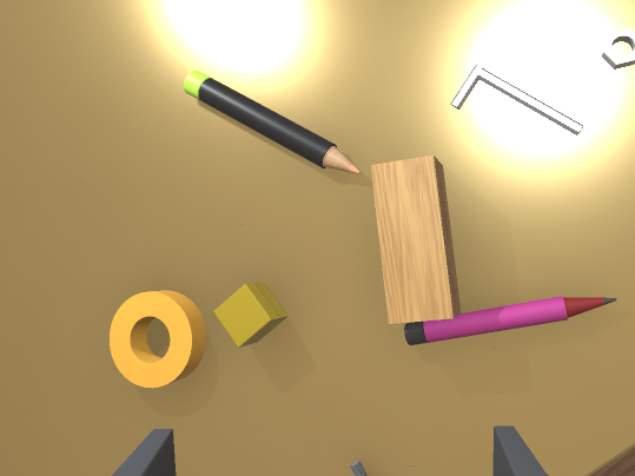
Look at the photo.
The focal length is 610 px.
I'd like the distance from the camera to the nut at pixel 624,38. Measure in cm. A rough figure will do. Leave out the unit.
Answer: 34
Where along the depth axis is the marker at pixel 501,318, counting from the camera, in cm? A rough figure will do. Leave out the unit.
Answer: 36
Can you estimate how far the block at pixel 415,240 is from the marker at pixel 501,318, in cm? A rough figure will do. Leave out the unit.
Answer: 7
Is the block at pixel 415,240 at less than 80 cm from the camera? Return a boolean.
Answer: True
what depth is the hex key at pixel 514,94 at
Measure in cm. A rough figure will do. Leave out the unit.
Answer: 37
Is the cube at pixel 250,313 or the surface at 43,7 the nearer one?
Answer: cube at pixel 250,313
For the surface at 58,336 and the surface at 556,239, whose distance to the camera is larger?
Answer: surface at 58,336
